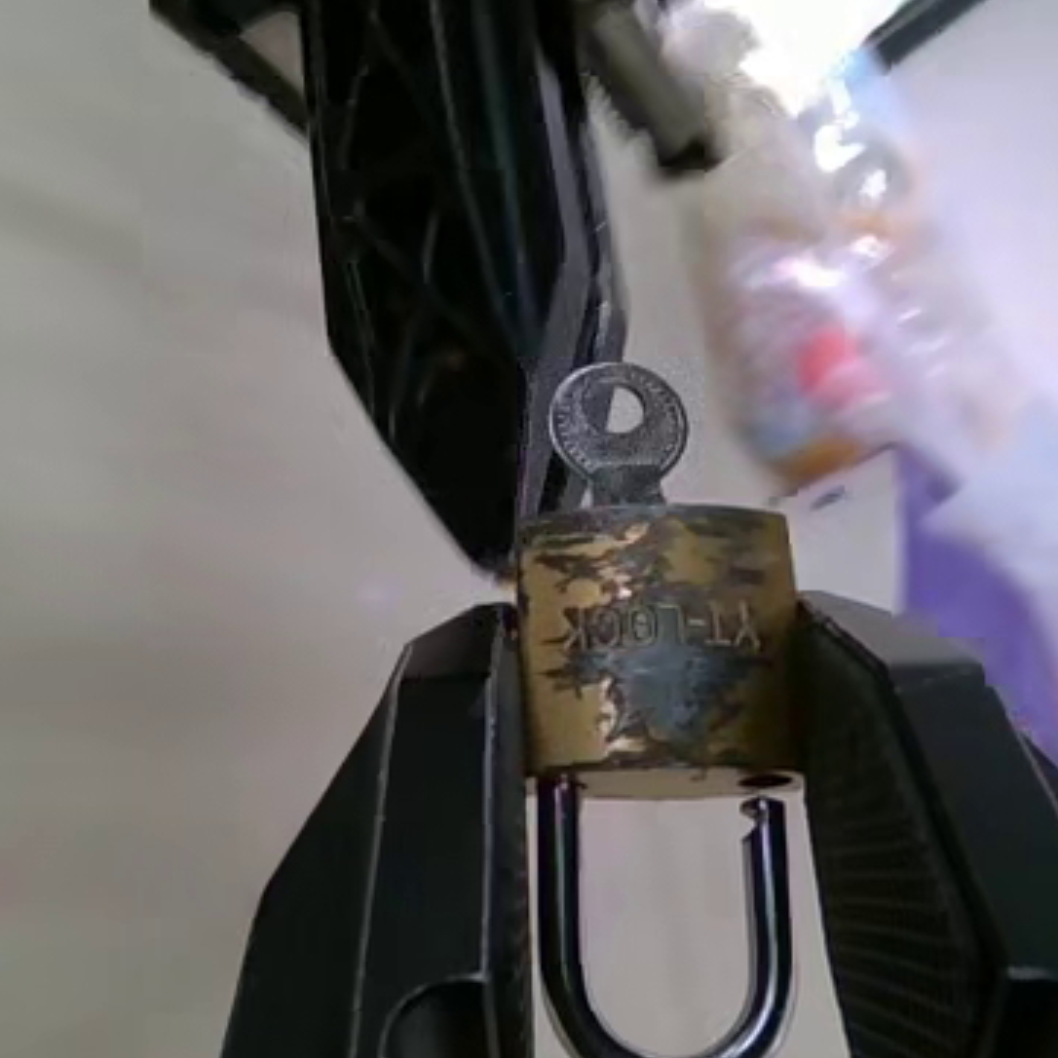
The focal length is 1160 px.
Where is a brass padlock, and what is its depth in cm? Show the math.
Pixel: (656, 606)
Opposite edges: (518, 581), (793, 581)
Size in the image = 793 - 518 = 275 px
True size ≈ 2.3 cm
Distance = focal length * true size / size in the image = 1160 * 2.3 / 275 = 9.7 cm
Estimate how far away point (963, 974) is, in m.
0.06
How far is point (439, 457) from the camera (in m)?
0.12
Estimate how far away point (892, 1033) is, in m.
0.07
